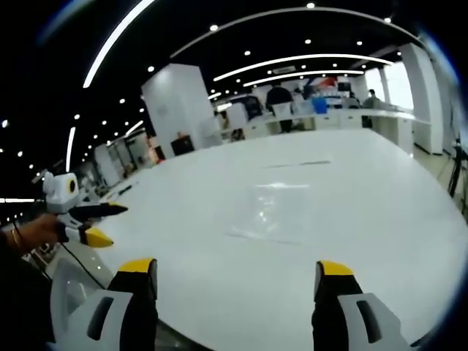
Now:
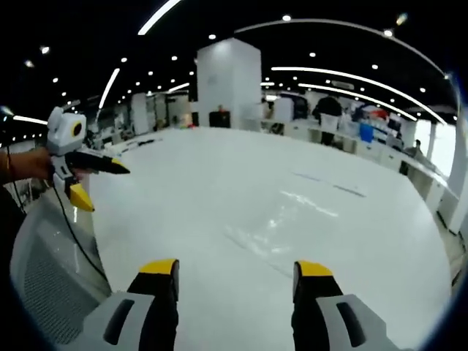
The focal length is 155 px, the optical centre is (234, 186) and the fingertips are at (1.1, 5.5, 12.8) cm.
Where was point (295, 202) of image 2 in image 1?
[272, 190]
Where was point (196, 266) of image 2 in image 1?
[207, 267]
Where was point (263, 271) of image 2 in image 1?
[268, 248]
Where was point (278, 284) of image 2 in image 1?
[285, 253]
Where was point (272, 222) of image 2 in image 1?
[259, 212]
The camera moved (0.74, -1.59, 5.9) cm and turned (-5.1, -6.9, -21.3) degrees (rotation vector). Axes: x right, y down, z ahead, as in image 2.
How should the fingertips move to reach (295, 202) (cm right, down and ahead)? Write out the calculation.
Match in image 1: (272, 190)
Lens distortion: small
Without the rotation = (272, 190) rotated by (5.1, 6.9, 21.3) degrees = (290, 194)
Shift in y = 194 - 202 = -8 px, too small to triangulate
Estimated depth ≈ 35.4 cm
Right of the camera ≈ 14.6 cm
Down from the camera ≈ 4.0 cm
From the fingertips = (right, down, depth) - fingertips = (14.6, 4.0, 35.4) - (1.1, 5.5, 12.8) = (13.5, -1.5, 22.6) cm
Between the fingers? no
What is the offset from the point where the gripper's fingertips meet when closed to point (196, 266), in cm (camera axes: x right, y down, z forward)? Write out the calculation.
Match in image 1: (207, 267)
Lens distortion: too large to triangulate
Estimated depth ≈ 20.9 cm
Right of the camera ≈ -5.9 cm
Down from the camera ≈ 12.2 cm
From the fingertips = (right, down, depth) - fingertips = (-5.9, 12.2, 20.9) - (1.1, 5.5, 12.8) = (-7.0, 6.7, 8.1) cm
Between the fingers? no
